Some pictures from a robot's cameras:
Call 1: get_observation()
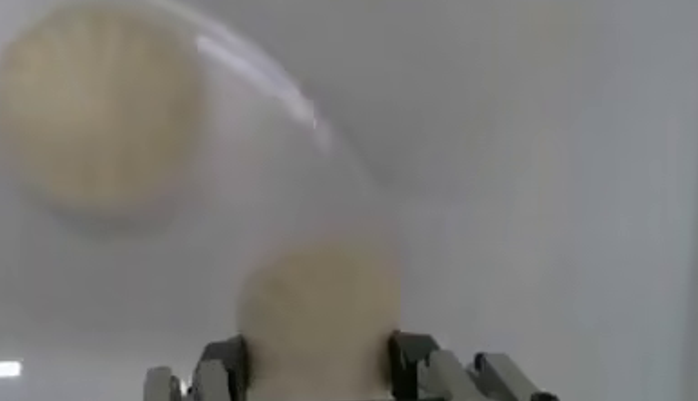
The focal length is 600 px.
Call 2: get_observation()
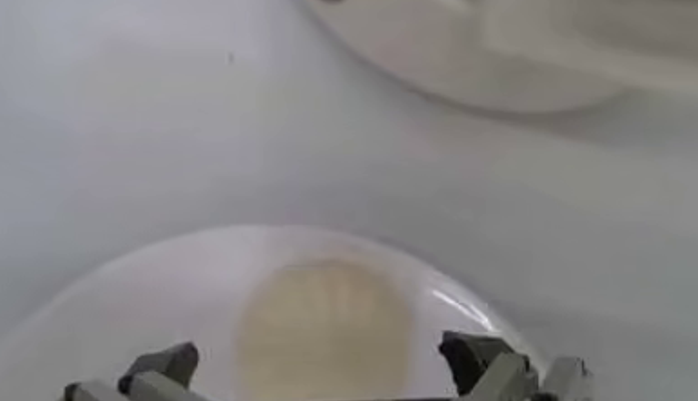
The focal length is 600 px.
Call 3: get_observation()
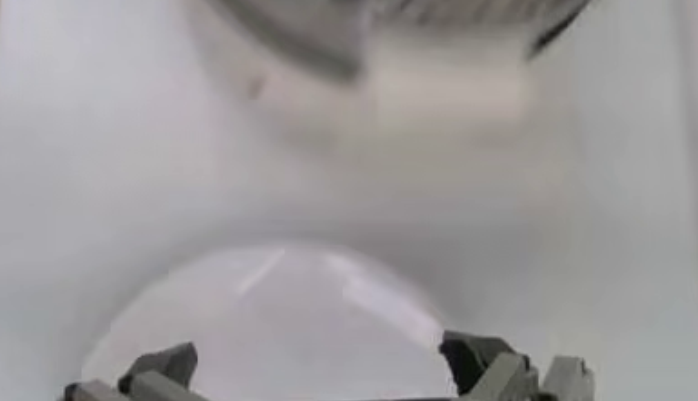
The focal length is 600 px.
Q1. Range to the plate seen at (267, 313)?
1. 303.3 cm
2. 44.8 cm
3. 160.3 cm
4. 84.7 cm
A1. 2

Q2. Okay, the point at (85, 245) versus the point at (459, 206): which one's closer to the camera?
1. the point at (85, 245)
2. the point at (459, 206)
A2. 1

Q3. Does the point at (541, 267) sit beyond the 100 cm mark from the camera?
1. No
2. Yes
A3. 1

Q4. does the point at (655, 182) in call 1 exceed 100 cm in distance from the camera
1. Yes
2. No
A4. 2

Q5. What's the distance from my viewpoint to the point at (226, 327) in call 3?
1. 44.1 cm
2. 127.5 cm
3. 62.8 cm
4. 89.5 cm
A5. 1

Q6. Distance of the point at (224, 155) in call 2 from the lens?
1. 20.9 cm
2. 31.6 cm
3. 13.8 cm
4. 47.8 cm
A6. 2

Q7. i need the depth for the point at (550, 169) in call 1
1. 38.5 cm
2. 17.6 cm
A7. 1

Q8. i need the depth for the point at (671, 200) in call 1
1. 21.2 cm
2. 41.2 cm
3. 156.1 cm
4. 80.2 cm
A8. 2

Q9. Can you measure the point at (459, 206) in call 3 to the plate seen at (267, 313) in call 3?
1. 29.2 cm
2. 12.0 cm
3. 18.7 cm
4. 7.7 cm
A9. 3

